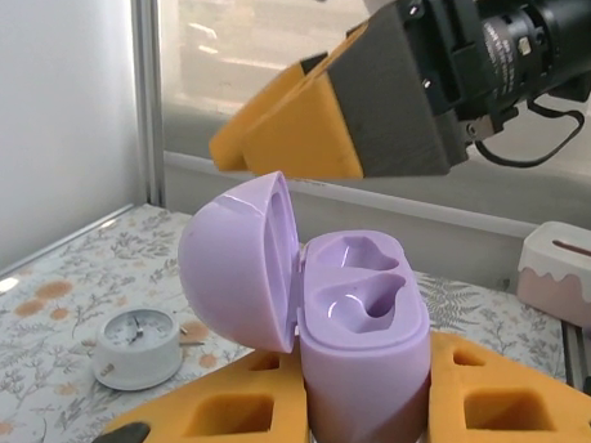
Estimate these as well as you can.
50mm: is the small white round clock seen at (138, 353) wider than that?
=> Yes
How far is it from the small white round clock seen at (138, 353) over to the smooth lilac charging case seen at (350, 295) in mm? Answer in a sentence.
=> The direct distance between the small white round clock seen at (138, 353) and the smooth lilac charging case seen at (350, 295) works out to 487mm.
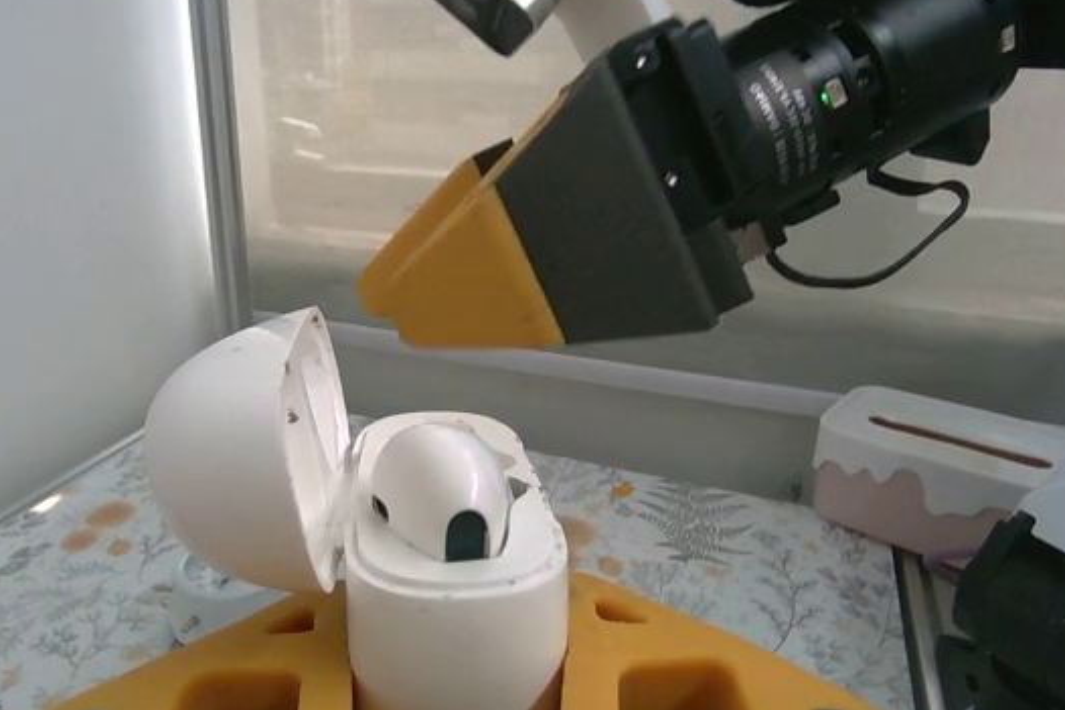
How far is it from the white earbud seen at (440, 490) over to the charging case seen at (260, 478) in mm? Answer in a sentence.
=> The direct distance between the white earbud seen at (440, 490) and the charging case seen at (260, 478) works out to 15mm.
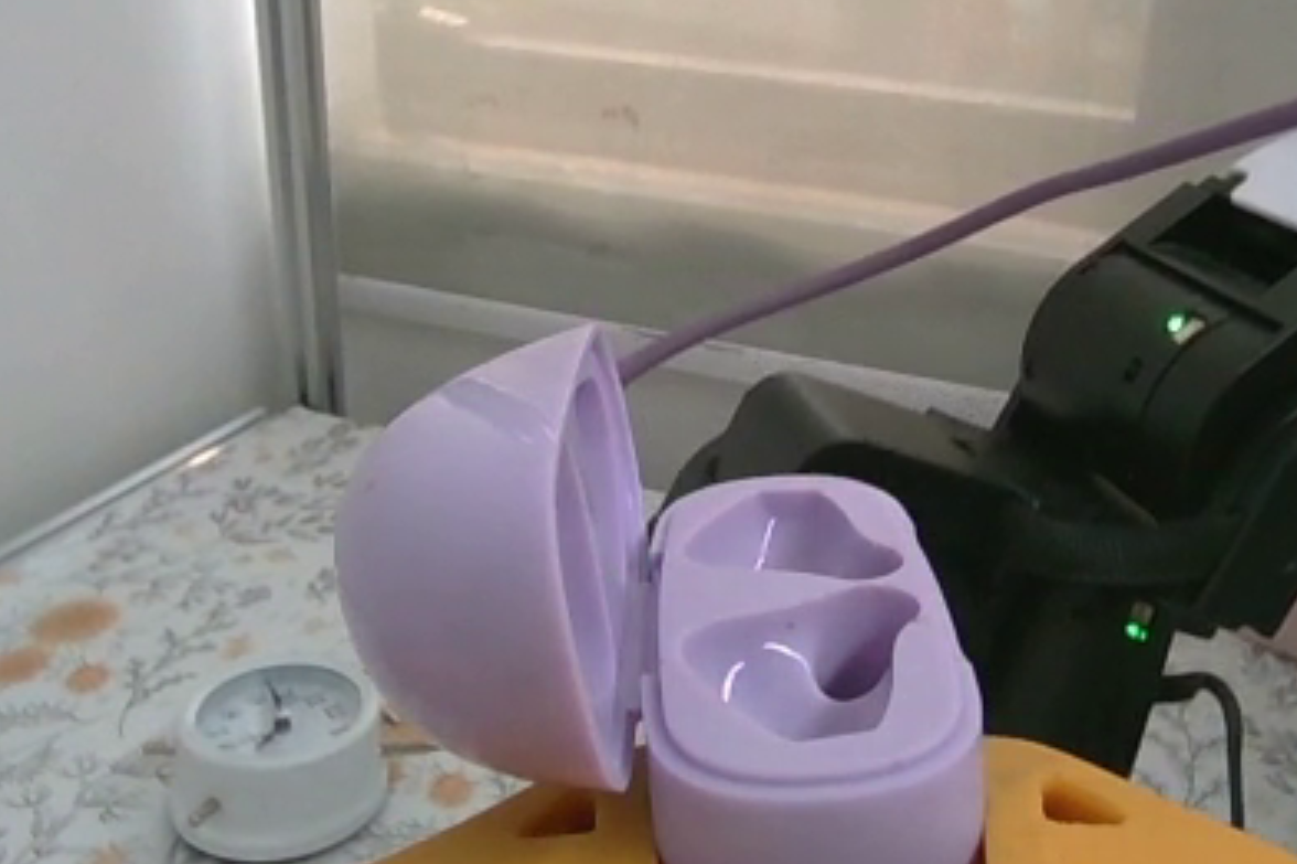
How far is it from the small white round clock seen at (276, 776) over to the smooth lilac charging case seen at (779, 643) in mm? Answer in a sentence.
=> The direct distance between the small white round clock seen at (276, 776) and the smooth lilac charging case seen at (779, 643) works out to 503mm.
